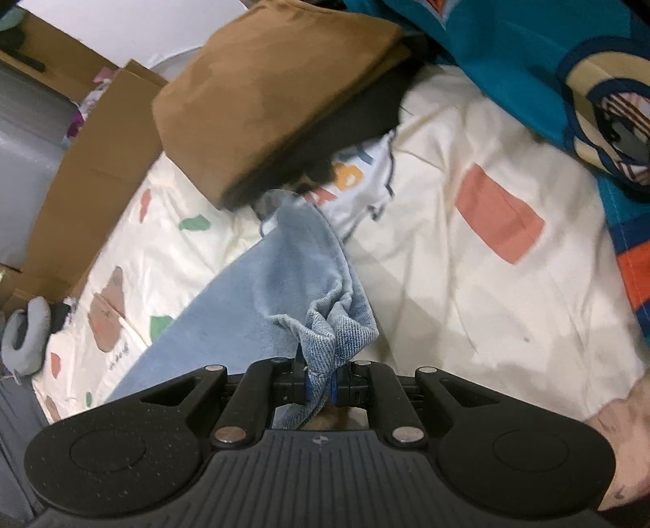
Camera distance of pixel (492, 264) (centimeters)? 19.2 centimetres
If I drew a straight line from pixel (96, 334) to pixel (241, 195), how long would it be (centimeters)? 46.2 centimetres
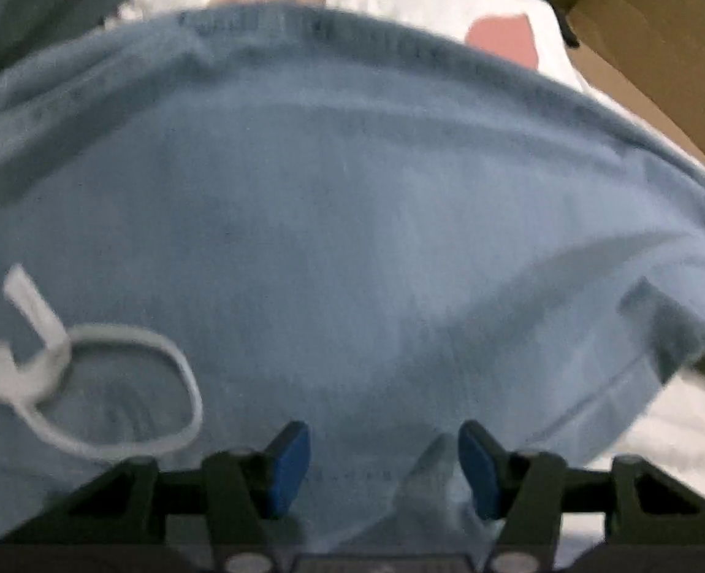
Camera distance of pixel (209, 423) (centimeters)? 14.5 centimetres
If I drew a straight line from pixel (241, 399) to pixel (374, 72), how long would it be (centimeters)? 17.0 centimetres
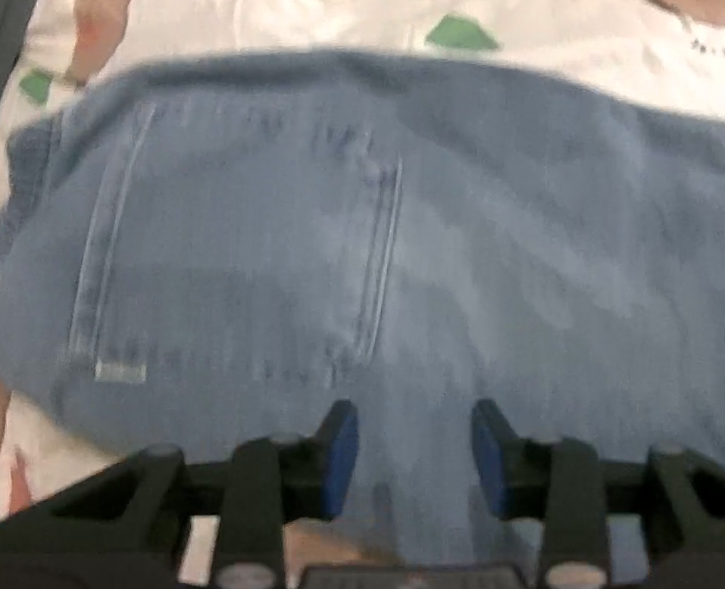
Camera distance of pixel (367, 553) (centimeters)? 24.1 centimetres
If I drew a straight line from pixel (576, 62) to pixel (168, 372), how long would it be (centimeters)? 31.8 centimetres
